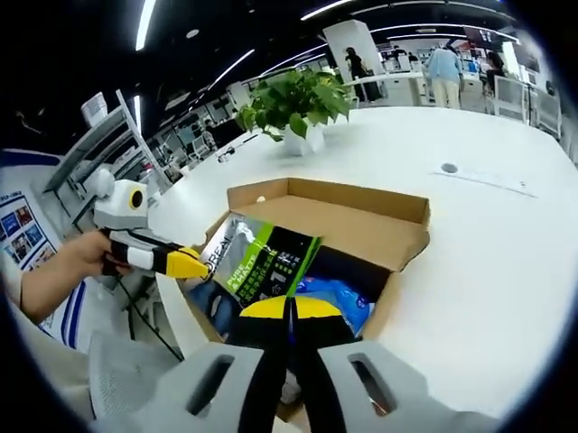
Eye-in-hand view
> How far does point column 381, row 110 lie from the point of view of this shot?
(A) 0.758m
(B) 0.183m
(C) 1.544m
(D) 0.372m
(A)
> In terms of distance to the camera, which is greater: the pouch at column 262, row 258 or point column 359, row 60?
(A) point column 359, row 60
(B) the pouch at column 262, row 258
(A)
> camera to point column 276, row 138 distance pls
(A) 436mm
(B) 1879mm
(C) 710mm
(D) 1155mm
(C)
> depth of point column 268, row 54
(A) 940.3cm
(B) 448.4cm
(B)
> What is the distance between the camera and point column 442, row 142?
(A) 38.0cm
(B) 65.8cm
(A)
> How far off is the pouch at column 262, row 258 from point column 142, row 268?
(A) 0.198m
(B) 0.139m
(B)
